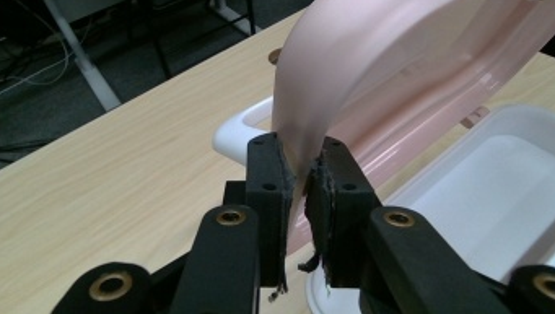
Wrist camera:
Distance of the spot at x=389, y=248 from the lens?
6.4 centimeters

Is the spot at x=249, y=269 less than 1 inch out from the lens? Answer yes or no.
no

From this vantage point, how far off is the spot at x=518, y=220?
23.4 centimeters

